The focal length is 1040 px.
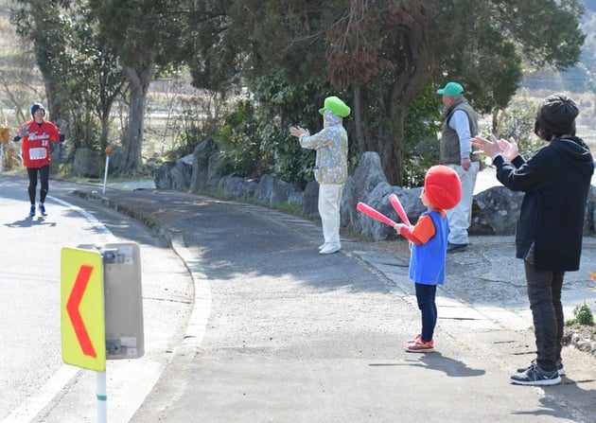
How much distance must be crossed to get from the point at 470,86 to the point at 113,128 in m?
23.9

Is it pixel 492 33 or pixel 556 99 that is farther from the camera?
pixel 492 33

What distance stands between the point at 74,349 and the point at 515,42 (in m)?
13.1

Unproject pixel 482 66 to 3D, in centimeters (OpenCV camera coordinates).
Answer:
(277, -217, 1555)

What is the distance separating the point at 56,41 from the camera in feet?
116

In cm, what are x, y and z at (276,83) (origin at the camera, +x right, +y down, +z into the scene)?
(-40, -240, 1950)

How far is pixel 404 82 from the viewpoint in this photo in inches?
656

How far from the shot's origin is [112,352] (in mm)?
5059

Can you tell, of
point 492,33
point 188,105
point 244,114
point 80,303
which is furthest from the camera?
point 188,105

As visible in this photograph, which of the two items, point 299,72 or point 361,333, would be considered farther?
point 299,72

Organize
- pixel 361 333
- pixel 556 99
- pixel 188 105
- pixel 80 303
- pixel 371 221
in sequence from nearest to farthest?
pixel 80 303 → pixel 556 99 → pixel 361 333 → pixel 371 221 → pixel 188 105

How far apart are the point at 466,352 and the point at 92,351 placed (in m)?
3.32

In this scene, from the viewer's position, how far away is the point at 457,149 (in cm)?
1168

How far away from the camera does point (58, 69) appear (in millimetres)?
35125

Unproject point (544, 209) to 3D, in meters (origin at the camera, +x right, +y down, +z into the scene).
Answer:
(1.55, -0.01, 6.52)

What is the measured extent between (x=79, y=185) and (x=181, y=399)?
2350cm

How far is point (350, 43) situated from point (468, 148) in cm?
393

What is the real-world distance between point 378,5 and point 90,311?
1068 centimetres

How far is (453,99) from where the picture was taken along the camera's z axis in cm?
1152

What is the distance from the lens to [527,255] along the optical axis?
6574 millimetres

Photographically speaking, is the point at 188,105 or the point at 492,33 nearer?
the point at 492,33

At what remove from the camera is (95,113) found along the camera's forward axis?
36125 mm

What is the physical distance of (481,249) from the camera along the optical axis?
11.7 metres
